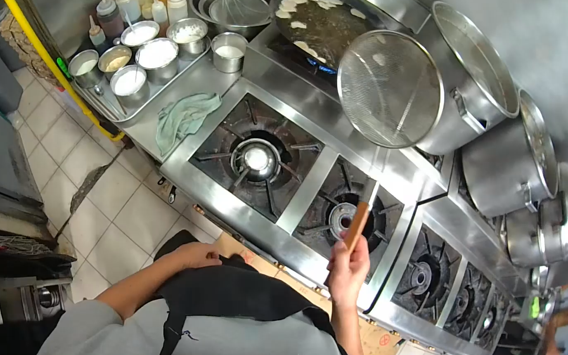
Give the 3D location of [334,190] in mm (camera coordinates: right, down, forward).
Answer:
(155, 40, 777)

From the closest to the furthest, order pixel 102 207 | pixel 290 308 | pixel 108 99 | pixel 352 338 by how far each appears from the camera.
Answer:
1. pixel 290 308
2. pixel 352 338
3. pixel 108 99
4. pixel 102 207

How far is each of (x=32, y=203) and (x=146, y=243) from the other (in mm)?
805

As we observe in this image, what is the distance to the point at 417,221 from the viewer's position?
0.81m

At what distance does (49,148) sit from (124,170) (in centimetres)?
65.1

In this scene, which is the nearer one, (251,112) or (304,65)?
(304,65)

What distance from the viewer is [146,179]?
130.2 centimetres

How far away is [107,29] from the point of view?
0.57m

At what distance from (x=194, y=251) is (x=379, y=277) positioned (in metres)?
0.56

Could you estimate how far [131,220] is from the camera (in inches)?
48.47

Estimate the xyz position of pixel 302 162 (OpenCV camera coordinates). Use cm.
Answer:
(5.7, -4.4, 76.8)

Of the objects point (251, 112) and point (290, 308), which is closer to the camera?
point (290, 308)

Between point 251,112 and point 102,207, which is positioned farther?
point 102,207

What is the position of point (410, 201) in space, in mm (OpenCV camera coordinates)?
(456, 94, 829)

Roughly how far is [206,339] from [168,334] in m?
0.04

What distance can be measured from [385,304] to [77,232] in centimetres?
159.2

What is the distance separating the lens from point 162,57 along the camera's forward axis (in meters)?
0.63

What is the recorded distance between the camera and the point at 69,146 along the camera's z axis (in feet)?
3.90

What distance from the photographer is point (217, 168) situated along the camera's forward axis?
2.278ft

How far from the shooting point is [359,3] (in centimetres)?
70.1

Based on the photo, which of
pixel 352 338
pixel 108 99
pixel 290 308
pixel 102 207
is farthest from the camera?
pixel 102 207

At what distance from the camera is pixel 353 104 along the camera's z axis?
17.10 inches

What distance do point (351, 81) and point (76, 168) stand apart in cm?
159.9
